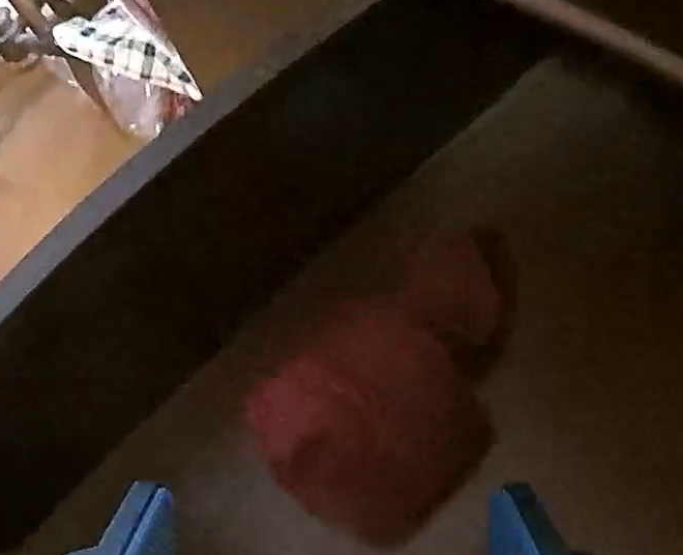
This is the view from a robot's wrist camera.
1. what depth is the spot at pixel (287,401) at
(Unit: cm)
Somewhere near 16.0 centimeters.
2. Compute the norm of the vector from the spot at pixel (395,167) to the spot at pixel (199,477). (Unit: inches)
It comes to 4.9 inches.
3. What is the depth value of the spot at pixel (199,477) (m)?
I'd estimate 0.193 meters.
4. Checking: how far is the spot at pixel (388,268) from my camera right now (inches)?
About 8.5 inches from the camera.
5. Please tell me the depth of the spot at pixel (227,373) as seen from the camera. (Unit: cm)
Estimated at 20.9 centimeters.
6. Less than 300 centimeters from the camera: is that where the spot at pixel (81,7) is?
Yes.
